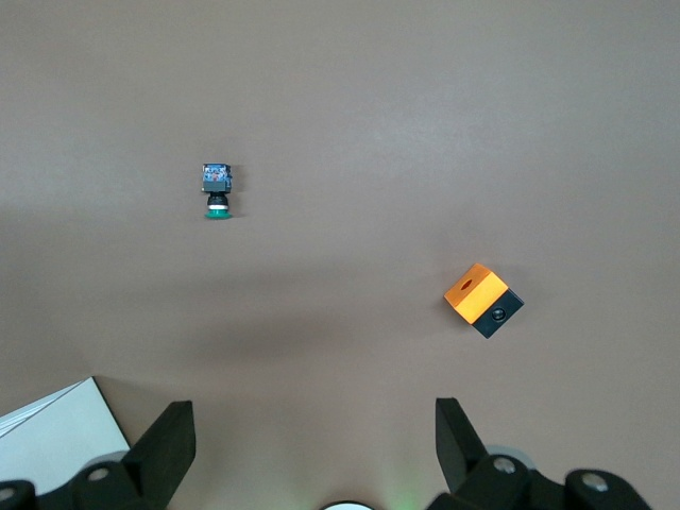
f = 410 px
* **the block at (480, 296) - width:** 9.0 centimeters
